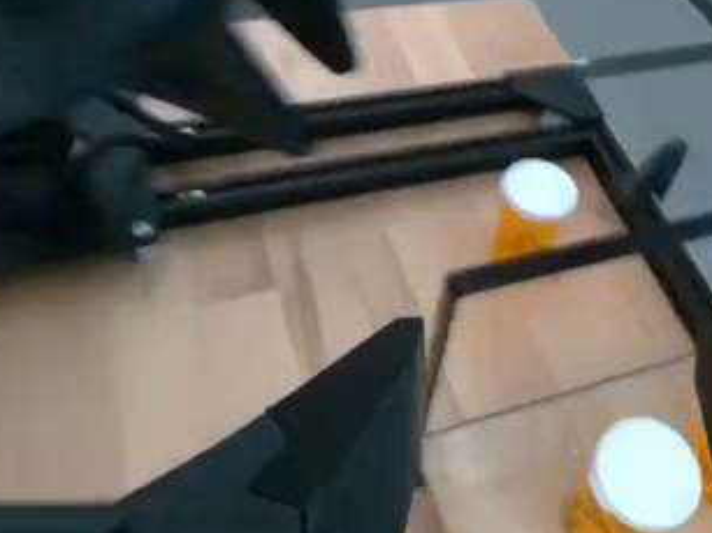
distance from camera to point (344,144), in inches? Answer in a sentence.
The camera is separated from point (344,144) by 21in.
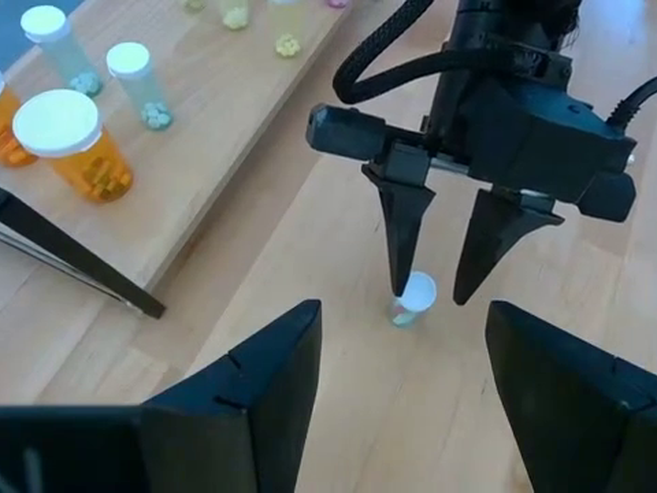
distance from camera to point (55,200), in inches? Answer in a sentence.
The camera is separated from point (55,200) by 13in.
